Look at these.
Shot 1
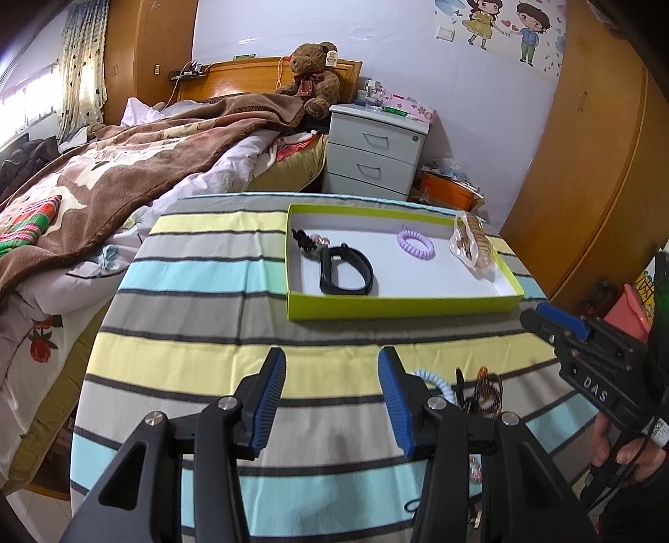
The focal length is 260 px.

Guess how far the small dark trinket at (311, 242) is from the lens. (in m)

0.272 m

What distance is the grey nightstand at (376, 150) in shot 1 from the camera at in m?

0.923 m

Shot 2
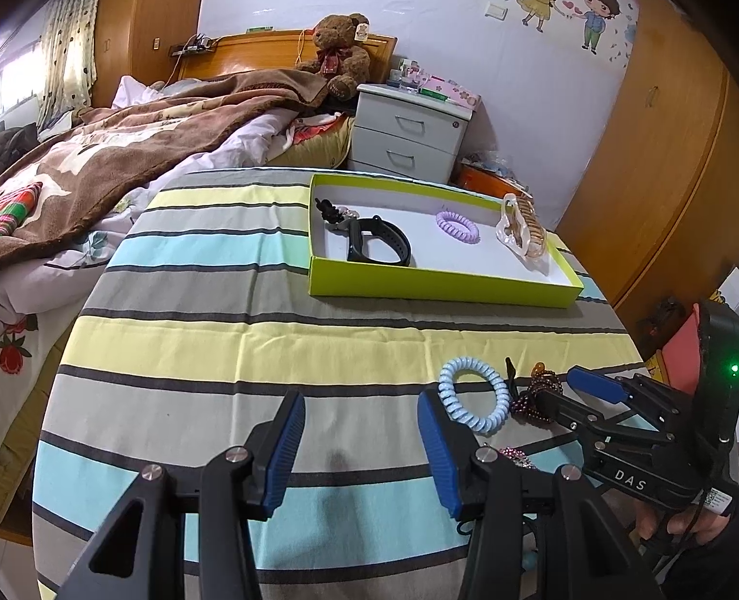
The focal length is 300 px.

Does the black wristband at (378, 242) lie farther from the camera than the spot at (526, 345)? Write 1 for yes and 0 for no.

1

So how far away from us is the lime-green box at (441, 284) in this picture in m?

0.221 m

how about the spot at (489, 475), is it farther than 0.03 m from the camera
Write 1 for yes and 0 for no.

1

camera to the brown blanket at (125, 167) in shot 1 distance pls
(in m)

0.493 m

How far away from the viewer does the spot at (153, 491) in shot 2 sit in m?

0.050 m

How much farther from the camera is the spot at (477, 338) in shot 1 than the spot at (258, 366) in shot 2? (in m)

0.071 m

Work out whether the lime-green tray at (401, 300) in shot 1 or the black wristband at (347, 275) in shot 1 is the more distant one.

The black wristband

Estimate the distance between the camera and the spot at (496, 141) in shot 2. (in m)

1.198 m

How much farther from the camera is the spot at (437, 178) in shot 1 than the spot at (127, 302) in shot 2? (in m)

0.932 m

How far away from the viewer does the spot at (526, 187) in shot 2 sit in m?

1.274 m

